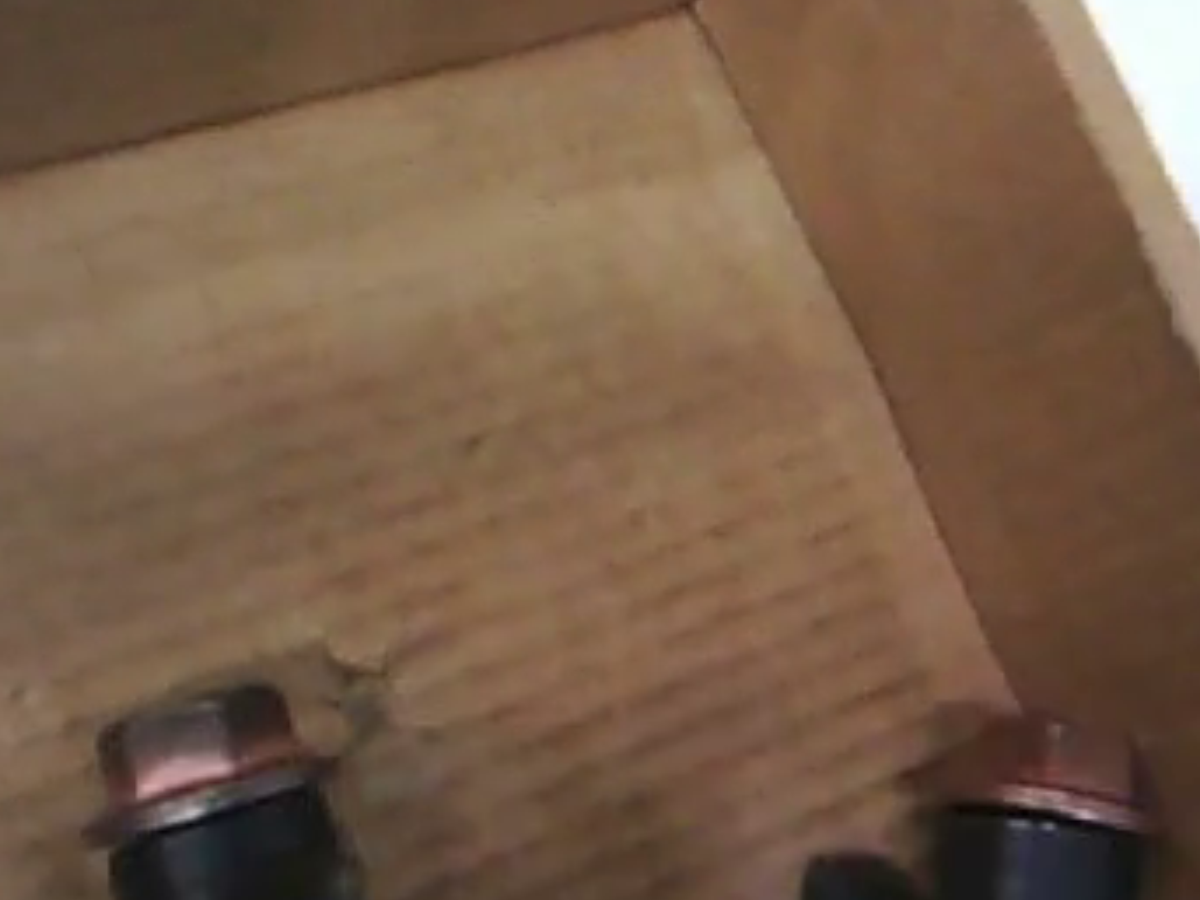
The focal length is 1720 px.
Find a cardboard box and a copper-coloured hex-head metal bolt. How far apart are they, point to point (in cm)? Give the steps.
Cardboard box: pixel (551, 239), depth ≈ 16.9 cm
Copper-coloured hex-head metal bolt: pixel (187, 754), depth ≈ 13.2 cm
Gap across the image ≈ 5.3 cm
Depth gap = 16.9 − 13.2 = 3.7 cm
Straight-line distance = √(gap across the image² + depth gap²) = √(5.3² + 3.7²) = 6.5 cm
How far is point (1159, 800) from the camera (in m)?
0.160
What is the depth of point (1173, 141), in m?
0.199
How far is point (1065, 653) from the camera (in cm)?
16.4
